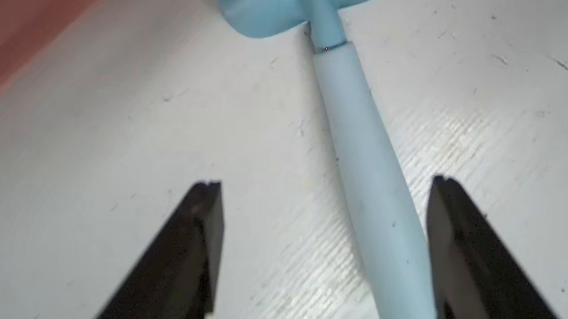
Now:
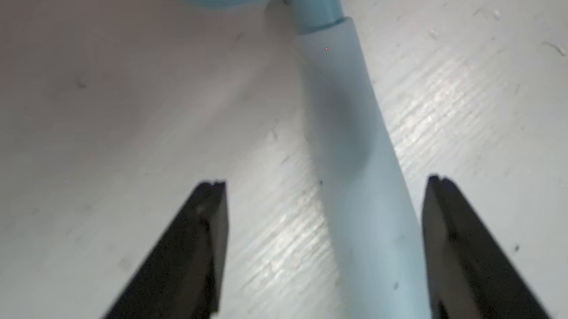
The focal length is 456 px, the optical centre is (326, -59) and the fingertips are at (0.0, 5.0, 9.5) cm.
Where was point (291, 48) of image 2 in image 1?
[311, 66]
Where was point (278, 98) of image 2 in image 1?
[303, 104]
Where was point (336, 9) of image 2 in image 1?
[341, 34]
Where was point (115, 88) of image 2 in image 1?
[190, 101]
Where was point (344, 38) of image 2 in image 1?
[347, 56]
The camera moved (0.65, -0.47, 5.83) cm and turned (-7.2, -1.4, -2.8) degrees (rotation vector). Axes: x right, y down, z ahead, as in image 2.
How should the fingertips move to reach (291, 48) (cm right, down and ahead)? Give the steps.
Match in image 1: (311, 66)
Lens distortion: small, but non-square pixels can throw off triangulation
Depth ≈ 12.9 cm
Right of the camera ≈ -1.0 cm
Down from the camera ≈ 2.8 cm
From the fingertips = (right, down, depth) − fingertips = (-1.0, 2.8, 12.9) − (0.0, 5.0, 9.5) = (-1.0, -2.2, 3.4) cm
Between the fingers? no
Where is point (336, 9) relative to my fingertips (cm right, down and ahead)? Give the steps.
Match in image 1: (341, 34)
Lens distortion: small, but non-square pixels can throw off triangulation
Depth ≈ 11.7 cm
Right of the camera ≈ 0.3 cm
Down from the camera ≈ 1.6 cm
From the fingertips = (right, down, depth) − fingertips = (0.3, 1.6, 11.7) − (0.0, 5.0, 9.5) = (0.3, -3.4, 2.2) cm
Between the fingers? no
